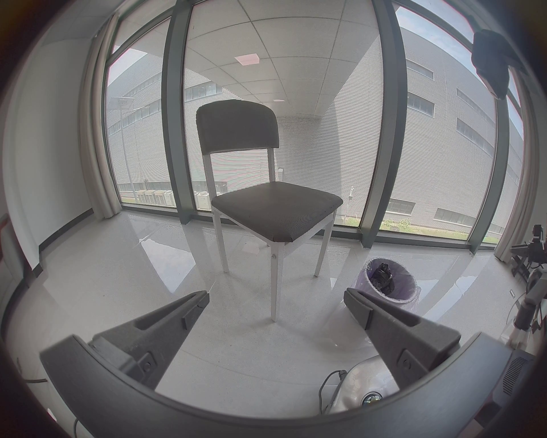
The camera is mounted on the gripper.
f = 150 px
In camera coordinates, the spot at pixel <162, 176> has a depth of 45.5 in.
From the viewpoint of this photo, the spot at pixel <165, 298> is 22.4 in away.
The distance from the camera to the spot at pixel <365, 232> comes out to 36.5 in.
Measured in 3D, the distance from the spot at pixel <364, 278> to the spot at pixel <165, 298> is 34.3 in.
From the camera's viewpoint, the closer of the spot at pixel <364, 278> and the spot at pixel <185, 289> is the spot at pixel <364, 278>.
The estimated distance from the spot at pixel <269, 150> to the spot at pixel <185, 289> is 32.2 in.
The spot at pixel <162, 176> and the spot at pixel <193, 266> sit about 38.1 in from each other.
In camera coordinates, the spot at pixel <269, 150> has a depth of 27.7 in.
